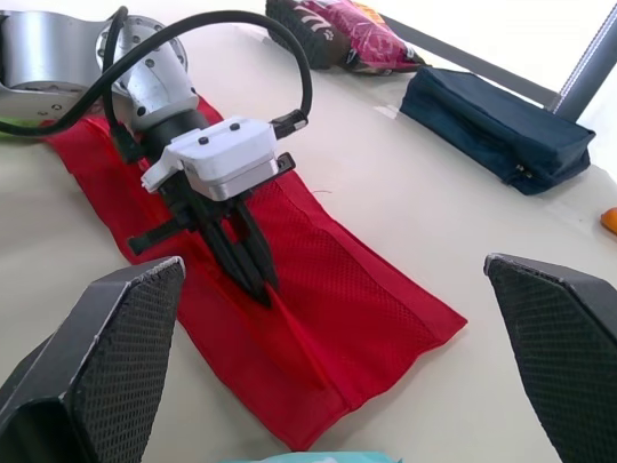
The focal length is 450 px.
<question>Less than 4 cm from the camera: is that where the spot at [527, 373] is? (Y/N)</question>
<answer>N</answer>
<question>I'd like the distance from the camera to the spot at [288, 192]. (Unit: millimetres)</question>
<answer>406</answer>
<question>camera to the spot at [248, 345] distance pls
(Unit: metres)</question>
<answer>0.276</answer>
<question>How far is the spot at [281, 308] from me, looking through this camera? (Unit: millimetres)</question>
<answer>298</answer>
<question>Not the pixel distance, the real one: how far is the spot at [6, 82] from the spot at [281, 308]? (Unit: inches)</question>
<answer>8.6</answer>
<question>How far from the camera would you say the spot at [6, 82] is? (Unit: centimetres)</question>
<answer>25.9</answer>
